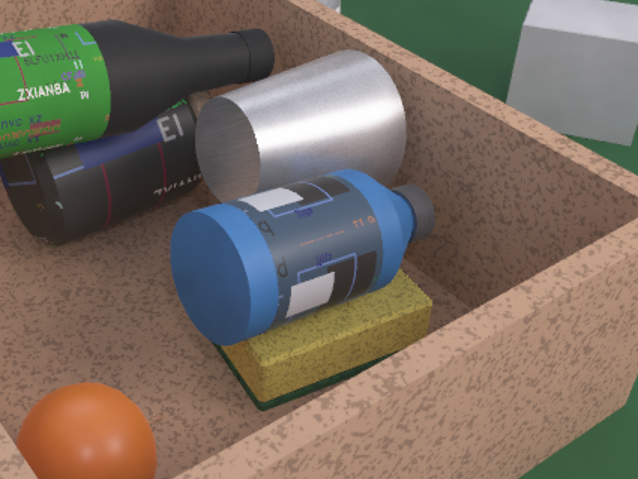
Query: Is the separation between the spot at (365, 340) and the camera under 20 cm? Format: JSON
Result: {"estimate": false}
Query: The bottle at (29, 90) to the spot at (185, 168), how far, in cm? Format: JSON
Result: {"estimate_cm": 13.1}
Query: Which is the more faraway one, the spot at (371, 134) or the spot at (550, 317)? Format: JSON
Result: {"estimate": "spot at (371, 134)"}
